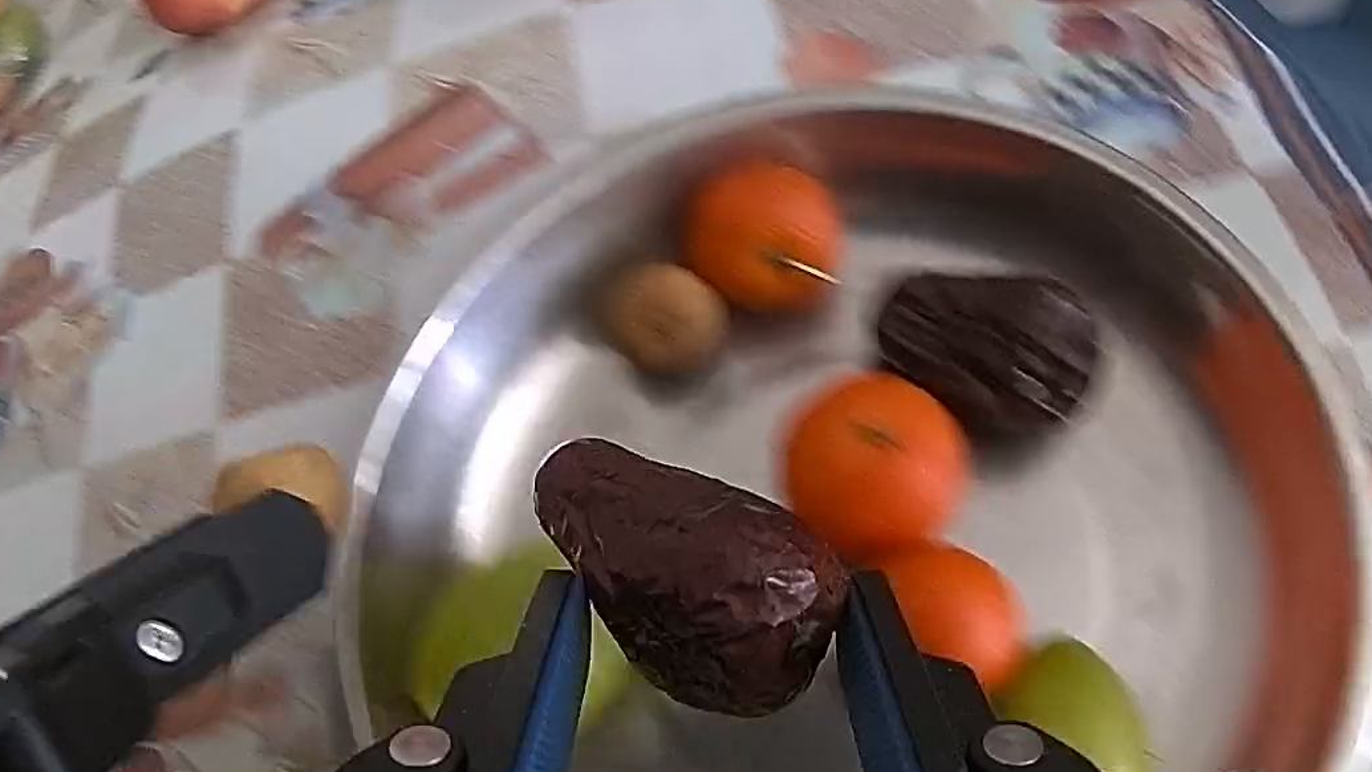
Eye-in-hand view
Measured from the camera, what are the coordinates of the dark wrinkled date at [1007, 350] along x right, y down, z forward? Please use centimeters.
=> (6.4, -0.7, 16.4)
